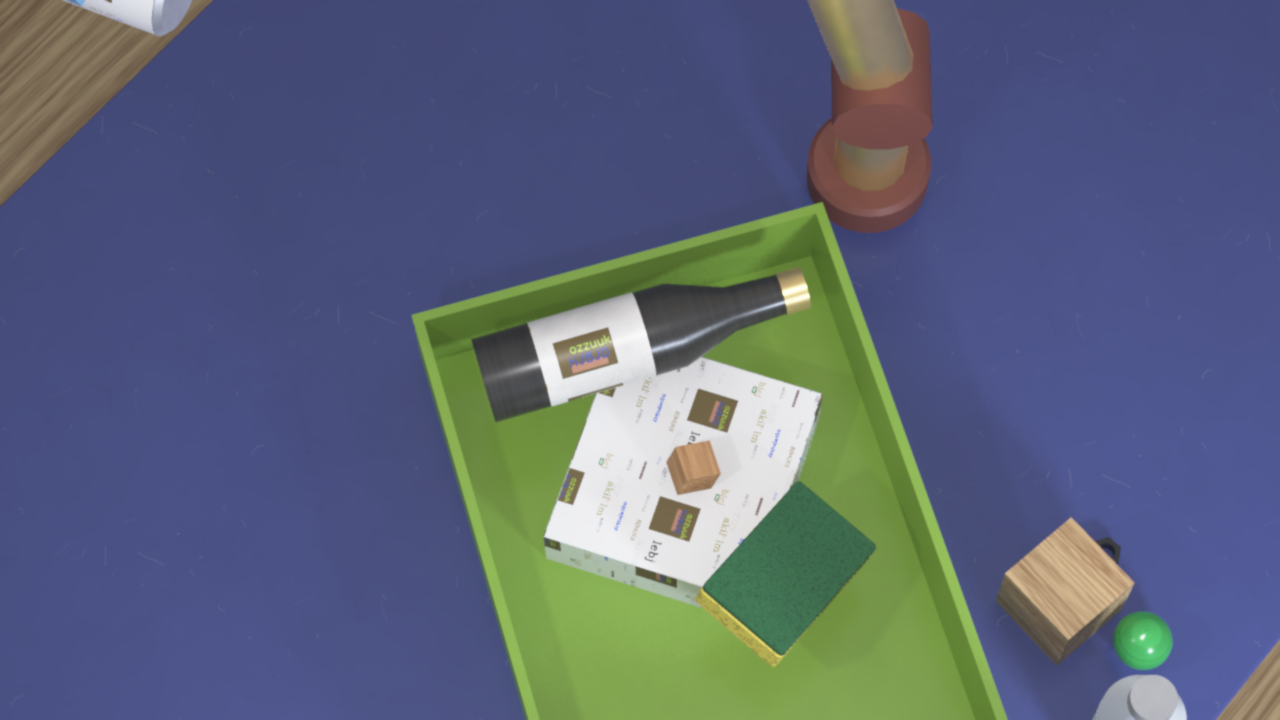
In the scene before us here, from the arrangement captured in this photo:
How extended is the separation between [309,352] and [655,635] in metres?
0.33

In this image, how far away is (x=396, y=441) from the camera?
6.461 feet

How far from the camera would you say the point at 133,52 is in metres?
2.93

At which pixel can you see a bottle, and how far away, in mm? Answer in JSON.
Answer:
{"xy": [624, 339], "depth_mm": 1879}

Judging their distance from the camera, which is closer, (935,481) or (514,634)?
(514,634)

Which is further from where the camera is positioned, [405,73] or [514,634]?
[405,73]

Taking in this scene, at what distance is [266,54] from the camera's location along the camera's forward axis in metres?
2.09

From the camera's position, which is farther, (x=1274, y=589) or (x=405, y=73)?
(x=405, y=73)

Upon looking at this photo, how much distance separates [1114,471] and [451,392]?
474mm

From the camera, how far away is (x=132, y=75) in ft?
9.59

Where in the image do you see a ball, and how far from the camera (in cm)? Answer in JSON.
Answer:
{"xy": [1142, 640], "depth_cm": 186.6}

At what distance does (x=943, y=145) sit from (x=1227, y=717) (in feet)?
2.76

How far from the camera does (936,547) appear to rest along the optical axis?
1.85 meters

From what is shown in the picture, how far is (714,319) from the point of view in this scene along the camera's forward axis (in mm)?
1893

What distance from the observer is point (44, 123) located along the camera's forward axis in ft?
9.52

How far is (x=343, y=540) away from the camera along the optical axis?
194.1cm

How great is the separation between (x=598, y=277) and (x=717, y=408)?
0.12 meters

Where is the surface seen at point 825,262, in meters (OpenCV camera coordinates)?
(0.132, -0.069, 1.968)

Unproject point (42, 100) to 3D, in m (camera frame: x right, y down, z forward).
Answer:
(-0.628, -0.273, 2.912)
